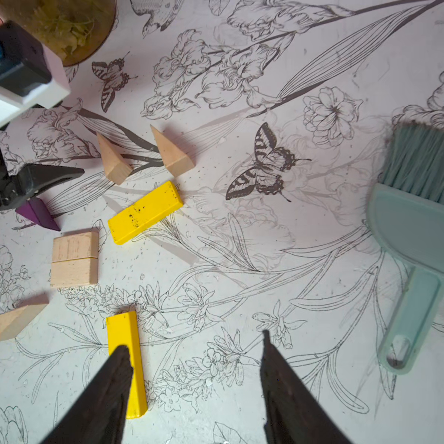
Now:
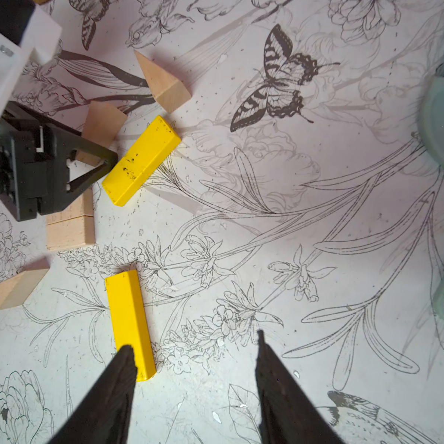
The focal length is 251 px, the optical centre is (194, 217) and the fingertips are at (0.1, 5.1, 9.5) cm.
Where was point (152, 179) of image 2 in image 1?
[155, 230]
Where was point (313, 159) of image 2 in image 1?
[290, 230]
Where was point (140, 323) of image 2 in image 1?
[136, 361]
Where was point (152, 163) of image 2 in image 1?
[157, 217]
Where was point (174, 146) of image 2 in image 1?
[178, 205]
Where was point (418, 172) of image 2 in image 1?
[366, 250]
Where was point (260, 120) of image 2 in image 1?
[250, 194]
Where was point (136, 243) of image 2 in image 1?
[137, 286]
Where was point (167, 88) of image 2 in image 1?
[177, 160]
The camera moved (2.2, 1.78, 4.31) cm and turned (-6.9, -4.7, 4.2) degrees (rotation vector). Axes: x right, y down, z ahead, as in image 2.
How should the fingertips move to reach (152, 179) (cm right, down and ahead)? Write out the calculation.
Same point in image 1: (155, 230)
Lens distortion: small
Without the rotation = (155, 230) rotated by (6.9, 4.7, -4.2) degrees = (176, 202)
Parallax in x = 176 − 152 = 24 px
Pixels from centre = 176 − 194 = -18 px
Depth = (focal length × move right − pixels from centre × move ahead) ÷ parallax = (251 × 2.2 − (-18) × 4.31) ÷ 24 = (552.2 − (-77.58)) ÷ 24 = 629.78 ÷ 24 = 26.2 cm
Right of the camera ≈ -4.4 cm
Down from the camera ≈ -3.7 cm
From the fingertips = (right, down, depth) − fingertips = (-4.4, -3.7, 26.2) − (0.1, 5.1, 9.5) = (-4.5, -8.8, 16.7) cm
Would closing now pinch that exact spot? no
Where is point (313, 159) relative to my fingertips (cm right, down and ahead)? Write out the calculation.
Same point in image 1: (290, 230)
Lens distortion: small, but non-square pixels can throw off triangulation
Depth by eye ≈ 19.7 cm
Right of the camera ≈ 9.4 cm
Down from the camera ≈ -4.2 cm
From the fingertips = (right, down, depth) − fingertips = (9.4, -4.2, 19.7) − (0.1, 5.1, 9.5) = (9.3, -9.3, 10.2) cm
Would closing now pinch that exact spot? no
